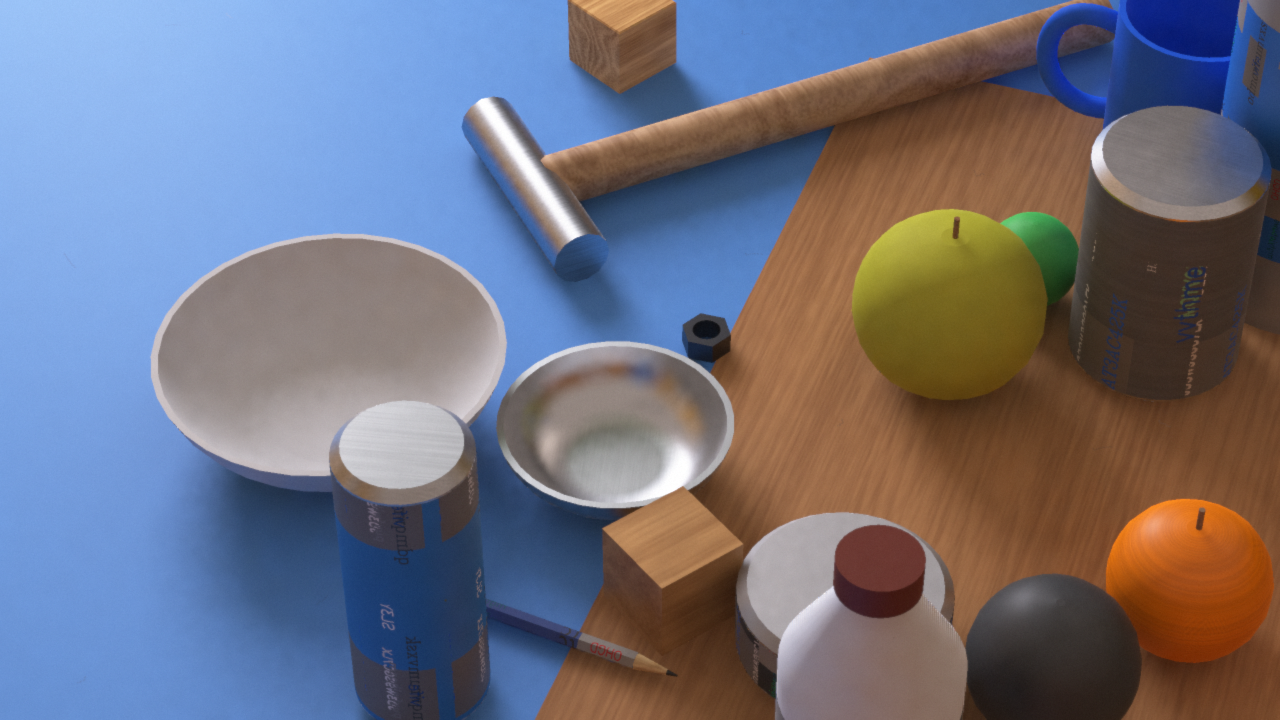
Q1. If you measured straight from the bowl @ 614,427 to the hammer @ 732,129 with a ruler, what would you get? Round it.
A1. Around 0.2 m.

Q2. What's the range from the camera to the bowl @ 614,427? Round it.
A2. I'd say 1.2 m.

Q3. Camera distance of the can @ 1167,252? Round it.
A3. Depth: 1.2 m.

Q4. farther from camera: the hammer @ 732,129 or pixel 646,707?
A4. The hammer @ 732,129.

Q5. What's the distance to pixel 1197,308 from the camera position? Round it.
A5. About 1.2 m from the camera.

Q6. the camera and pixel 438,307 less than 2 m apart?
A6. yes

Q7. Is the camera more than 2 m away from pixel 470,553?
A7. no

